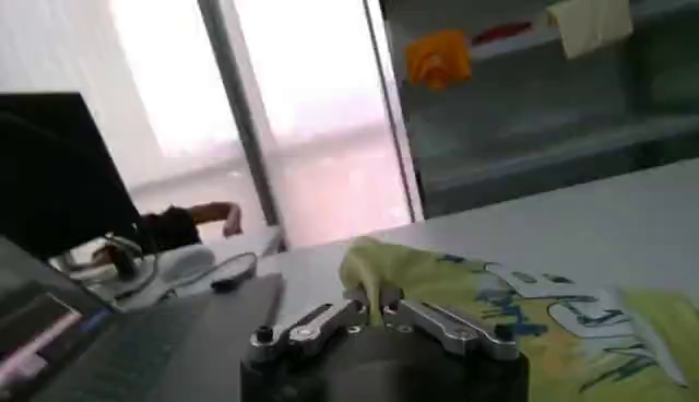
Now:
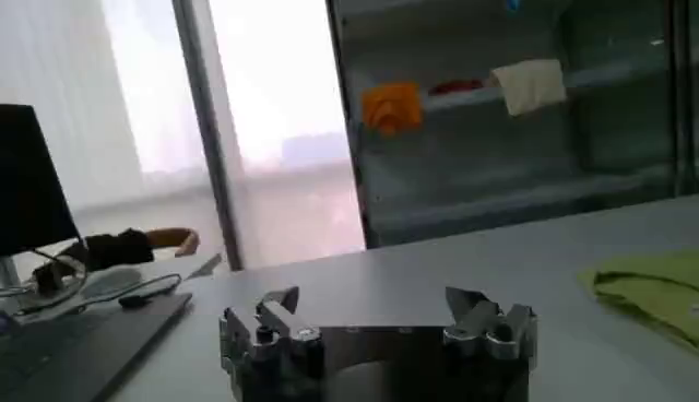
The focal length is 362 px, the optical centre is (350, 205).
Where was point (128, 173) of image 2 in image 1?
[162, 151]
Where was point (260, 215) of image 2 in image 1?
[297, 184]
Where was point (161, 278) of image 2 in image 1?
[236, 256]
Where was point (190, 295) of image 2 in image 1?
[279, 275]
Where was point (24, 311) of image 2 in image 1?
[115, 297]
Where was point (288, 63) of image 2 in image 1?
[314, 21]
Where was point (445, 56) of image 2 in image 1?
out of view
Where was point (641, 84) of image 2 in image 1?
out of view
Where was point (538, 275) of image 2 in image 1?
[671, 236]
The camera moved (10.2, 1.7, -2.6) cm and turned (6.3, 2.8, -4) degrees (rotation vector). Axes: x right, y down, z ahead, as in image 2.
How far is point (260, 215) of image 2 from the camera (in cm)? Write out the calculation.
Match in image 1: (297, 184)
Lens distortion: small
With the camera's turn undone = (297, 184) rotated by (-6.3, -2.8, 4) degrees = (279, 220)
Shift in x = 279 - 260 = 19 px
Pixels from centre = 279 - 350 = -71 px
Depth = (focal length · move right - pixels from centre · move ahead) / shift = (362 · 10.2 - (-71) · (-2.6)) / 19 = (3692.4 - 184.6) / 19 = 3507.8 / 19 = 184.6 cm
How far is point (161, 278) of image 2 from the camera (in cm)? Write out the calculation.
Match in image 1: (236, 256)
Lens distortion: small
With the camera's turn undone = (236, 256) rotated by (-6.3, -2.8, 4) degrees = (209, 290)
Shift in x = 209 - 161 = 48 px
Pixels from centre = 209 - 350 = -141 px
Depth = (focal length · move right - pixels from centre · move ahead) / shift = (362 · 10.2 - (-141) · (-2.6)) / 48 = (3692.4 - 366.6) / 48 = 3325.8 / 48 = 69.3 cm
